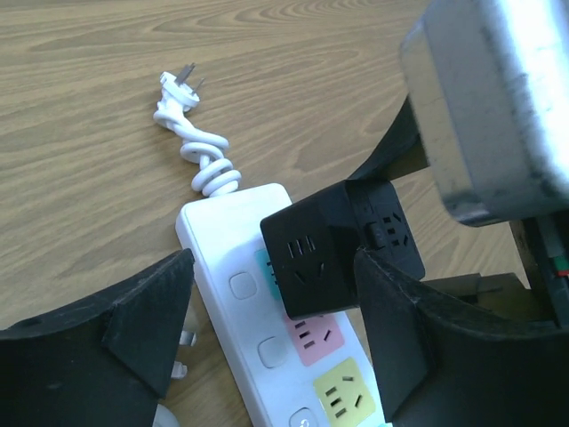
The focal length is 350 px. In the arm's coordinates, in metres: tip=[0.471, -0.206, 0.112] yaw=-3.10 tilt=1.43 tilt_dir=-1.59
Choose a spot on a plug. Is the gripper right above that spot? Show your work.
Plug: pixel (313, 237)
Where the gripper would land: (232, 299)
Error right in the picture ≈ 0.026 m
Error up in the picture ≈ 0.019 m
Picture right, in the arm's axes = (cos(yaw), sin(yaw)) = (cos(-3.10), sin(-3.10)) = (-0.999, -0.042)
Picture up, in the arm's axes = (-sin(yaw), cos(yaw)) = (0.042, -0.999)
Move = error right · picture right + error up · picture up = 0.026 · (-0.999, -0.042) + 0.019 · (0.042, -0.999) = (-0.025, -0.020) m
Target = tip + move = (0.471, -0.206) + (-0.025, -0.020) = (0.446, -0.226) m
Distance to move = √((-0.025)² + (-0.020)²) = 0.032 m
Lined up (within 0.02 m)? 0.032 ≥ 0.02, so no
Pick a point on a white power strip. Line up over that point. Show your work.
White power strip: pixel (303, 374)
Where the gripper would land: (232, 299)
Error right in the picture ≈ 0.046 m
Error up in the picture ≈ -0.038 m
Picture right, in the arm's axes = (cos(yaw), sin(yaw)) = (cos(-3.10), sin(-3.10)) = (-0.999, -0.042)
Picture up, in the arm's axes = (-sin(yaw), cos(yaw)) = (0.042, -0.999)
Move = error right · picture right + error up · picture up = 0.046 · (-0.999, -0.042) + (-0.038) · (0.042, -0.999) = (-0.048, 0.036) m
Target = tip + move = (0.471, -0.206) + (-0.048, 0.036) = (0.423, -0.170) m
Distance to move = √((-0.048)² + 0.036²) = 0.060 m
Lined up already (within 0.02 m)? 0.060 ≥ 0.02, so no
